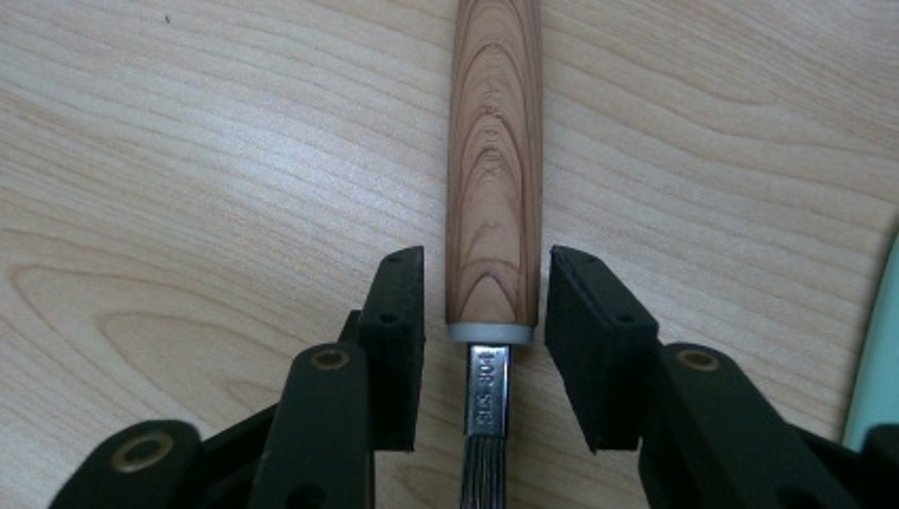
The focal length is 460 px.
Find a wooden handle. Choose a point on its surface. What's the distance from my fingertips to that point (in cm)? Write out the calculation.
Where the fingertips would meet: pixel (485, 280), depth ~ 11.2 cm
Wooden handle: pixel (497, 90), depth ~ 11.1 cm
Ahead = object depth - fingertip depth = 11.1 - 11.2 = -0.1 cm
Right of the fingertips ~ 0.3 cm
Down from the fingertips ~ -4.6 cm
Straight-line distance = sqrt(ahead**2 + right**2 + down**2) = sqrt((-0.1)**2 + 0.3**2 + (-4.6)**2) = 4.6 cm
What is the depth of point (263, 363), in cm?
11.9
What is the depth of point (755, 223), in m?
0.12
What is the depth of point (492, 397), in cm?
8.4
